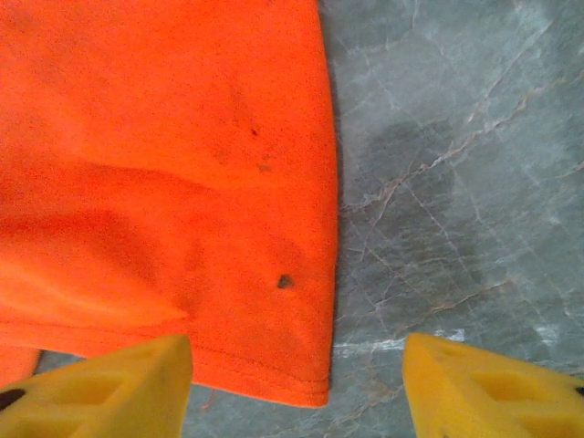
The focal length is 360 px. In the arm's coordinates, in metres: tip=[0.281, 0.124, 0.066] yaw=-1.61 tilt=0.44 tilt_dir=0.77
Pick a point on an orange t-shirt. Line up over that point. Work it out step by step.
Orange t-shirt: pixel (164, 137)
Where the gripper would land: (337, 288)
Error right in the picture ≈ -0.059 m
Error up in the picture ≈ 0.058 m
Picture right, in the arm's axes = (cos(yaw), sin(yaw)) = (cos(-1.61), sin(-1.61)) = (-0.039, -0.999)
Picture up, in the arm's axes = (-sin(yaw), cos(yaw)) = (0.999, -0.039)
Move = error right × picture right + error up × picture up = -0.059 × (-0.039, -0.999) + 0.058 × (0.999, -0.039) = (0.060, 0.057) m
Target = tip + move = (0.281, 0.124) + (0.060, 0.057) = (0.341, 0.181) m
Distance to move = √(0.060² + 0.057²) = 0.083 m
Lined up already (within 0.02 m)? 0.083 ≥ 0.02, so no
